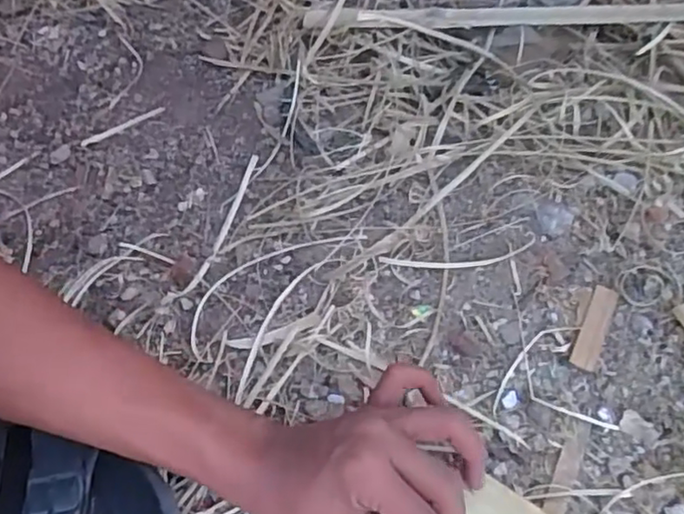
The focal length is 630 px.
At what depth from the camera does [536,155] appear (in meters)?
0.500

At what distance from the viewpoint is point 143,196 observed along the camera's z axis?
52.3cm

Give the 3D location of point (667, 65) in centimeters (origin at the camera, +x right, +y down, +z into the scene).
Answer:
(27.7, -16.3, 53.8)

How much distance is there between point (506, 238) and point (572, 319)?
7.7cm

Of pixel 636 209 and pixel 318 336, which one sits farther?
pixel 636 209

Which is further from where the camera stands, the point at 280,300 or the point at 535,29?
the point at 535,29

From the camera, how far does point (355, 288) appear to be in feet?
1.549

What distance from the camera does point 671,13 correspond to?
1.775 feet

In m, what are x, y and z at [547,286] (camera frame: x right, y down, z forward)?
(0.151, 0.022, 0.465)

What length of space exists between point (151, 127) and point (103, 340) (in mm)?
272

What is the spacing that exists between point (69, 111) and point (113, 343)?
315 millimetres

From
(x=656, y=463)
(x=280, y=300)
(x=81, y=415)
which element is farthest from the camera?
(x=280, y=300)

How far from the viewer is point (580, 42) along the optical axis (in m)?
0.563

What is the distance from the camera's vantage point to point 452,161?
0.508 meters

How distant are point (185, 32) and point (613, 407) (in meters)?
0.498

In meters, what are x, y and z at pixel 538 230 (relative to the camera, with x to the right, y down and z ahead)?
(0.151, -0.020, 0.486)

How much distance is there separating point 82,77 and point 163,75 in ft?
0.254

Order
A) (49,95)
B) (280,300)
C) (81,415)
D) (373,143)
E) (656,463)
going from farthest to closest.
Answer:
(49,95), (373,143), (280,300), (656,463), (81,415)

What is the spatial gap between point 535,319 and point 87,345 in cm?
29.9

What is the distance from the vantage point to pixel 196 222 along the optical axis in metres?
0.513

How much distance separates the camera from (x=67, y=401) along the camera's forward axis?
0.328 m

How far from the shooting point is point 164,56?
0.600m

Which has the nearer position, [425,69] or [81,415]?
[81,415]
